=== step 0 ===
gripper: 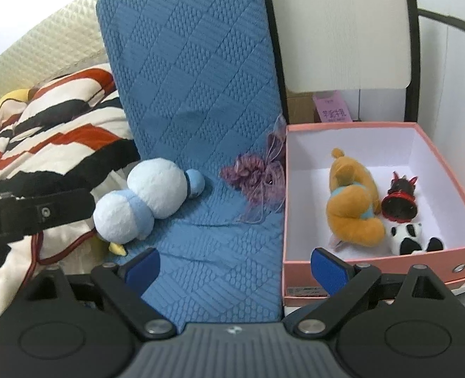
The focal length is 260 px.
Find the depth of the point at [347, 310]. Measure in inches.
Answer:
approximately 2.4 in
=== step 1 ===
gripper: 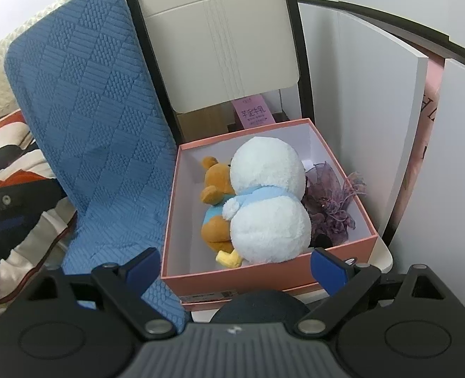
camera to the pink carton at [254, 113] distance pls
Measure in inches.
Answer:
approximately 46.9 in
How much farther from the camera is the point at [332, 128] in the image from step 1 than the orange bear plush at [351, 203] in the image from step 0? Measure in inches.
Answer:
14.3 in
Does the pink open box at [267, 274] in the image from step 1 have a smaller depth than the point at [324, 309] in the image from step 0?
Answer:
no
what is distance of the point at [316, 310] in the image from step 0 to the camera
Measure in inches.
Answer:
approximately 2.5 in
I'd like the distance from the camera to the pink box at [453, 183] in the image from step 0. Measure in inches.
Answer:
approximately 12.4 in
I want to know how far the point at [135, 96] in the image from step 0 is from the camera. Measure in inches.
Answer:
approximately 20.6 in
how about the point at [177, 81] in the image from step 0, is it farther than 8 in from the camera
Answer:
yes
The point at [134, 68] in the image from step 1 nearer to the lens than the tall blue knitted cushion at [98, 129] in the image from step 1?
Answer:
yes
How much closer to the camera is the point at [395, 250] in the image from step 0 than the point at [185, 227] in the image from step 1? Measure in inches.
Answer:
6.0 in
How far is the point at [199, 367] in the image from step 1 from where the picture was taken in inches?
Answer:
approximately 1.7 in
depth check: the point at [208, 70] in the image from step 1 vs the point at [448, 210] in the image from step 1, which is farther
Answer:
the point at [208, 70] in the image from step 1
